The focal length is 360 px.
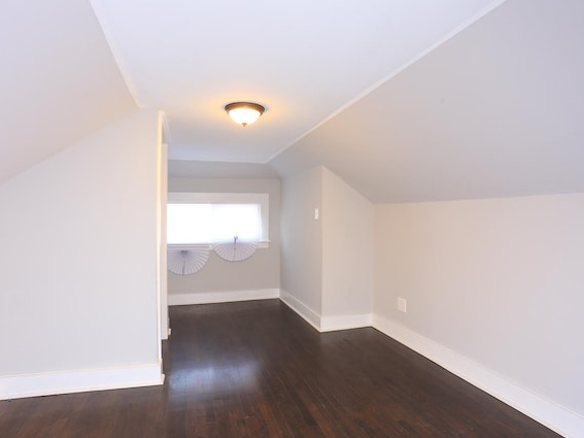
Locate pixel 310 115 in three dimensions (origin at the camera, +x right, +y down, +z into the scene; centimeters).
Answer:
(14, -81, 287)

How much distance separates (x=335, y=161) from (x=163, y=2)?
2408mm

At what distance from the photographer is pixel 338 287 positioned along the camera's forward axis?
156 inches

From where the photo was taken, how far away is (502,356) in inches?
100

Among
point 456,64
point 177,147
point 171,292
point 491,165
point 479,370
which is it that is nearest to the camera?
point 456,64

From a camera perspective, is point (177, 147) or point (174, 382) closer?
point (174, 382)

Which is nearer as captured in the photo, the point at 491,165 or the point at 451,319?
the point at 491,165

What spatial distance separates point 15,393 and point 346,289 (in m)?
2.98

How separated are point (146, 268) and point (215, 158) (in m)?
2.23

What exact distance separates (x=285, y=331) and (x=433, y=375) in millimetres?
1530

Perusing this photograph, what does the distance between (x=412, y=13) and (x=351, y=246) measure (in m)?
2.78

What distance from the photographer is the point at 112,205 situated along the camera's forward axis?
8.38 ft

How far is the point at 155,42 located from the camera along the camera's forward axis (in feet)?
5.58

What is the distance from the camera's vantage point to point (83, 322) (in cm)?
250

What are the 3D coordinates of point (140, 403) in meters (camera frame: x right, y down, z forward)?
(-1.00, 1.22, 2.36)

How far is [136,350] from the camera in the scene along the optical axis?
102 inches

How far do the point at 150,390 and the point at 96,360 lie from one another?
1.46 ft

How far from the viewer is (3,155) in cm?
200

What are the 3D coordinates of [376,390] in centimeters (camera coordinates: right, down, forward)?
(60, 122, 261)

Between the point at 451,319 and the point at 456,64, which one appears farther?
the point at 451,319

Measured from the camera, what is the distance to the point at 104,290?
8.34ft

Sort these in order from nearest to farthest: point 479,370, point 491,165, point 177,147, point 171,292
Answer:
point 491,165, point 479,370, point 177,147, point 171,292

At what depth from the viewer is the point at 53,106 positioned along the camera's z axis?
73.4 inches
